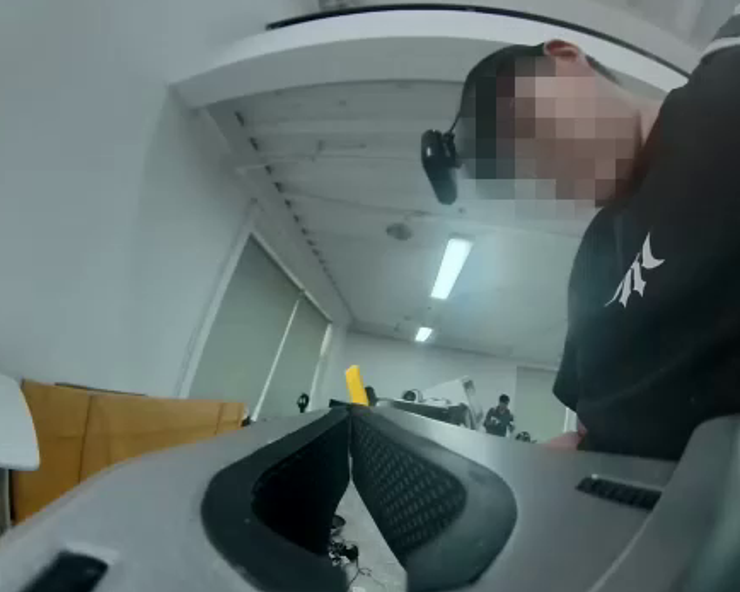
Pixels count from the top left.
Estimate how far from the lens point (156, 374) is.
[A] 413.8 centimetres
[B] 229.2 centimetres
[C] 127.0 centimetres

C

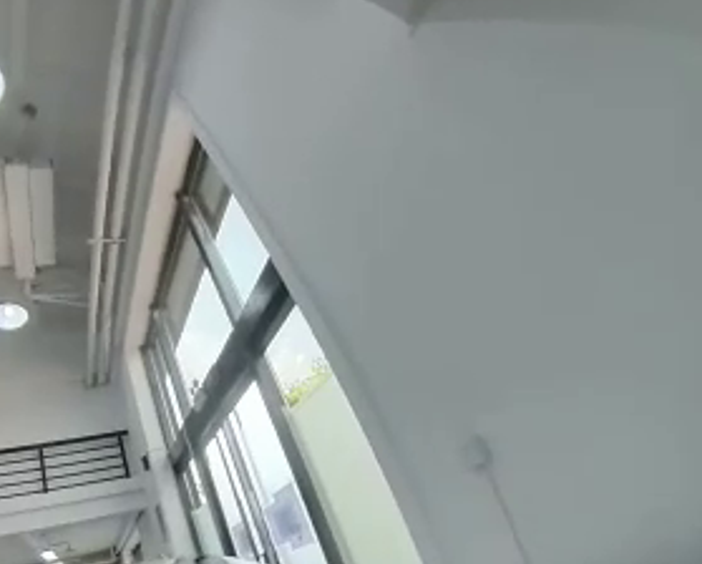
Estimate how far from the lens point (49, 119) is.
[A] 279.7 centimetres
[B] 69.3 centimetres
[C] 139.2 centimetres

A

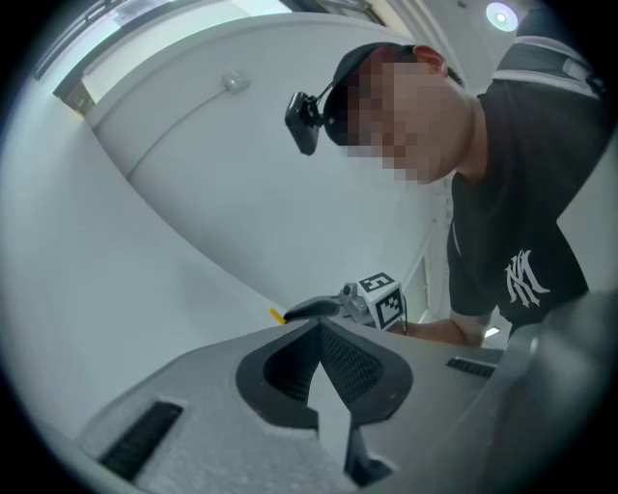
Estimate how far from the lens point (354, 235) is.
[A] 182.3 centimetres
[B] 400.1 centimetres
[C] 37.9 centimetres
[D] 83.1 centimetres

D

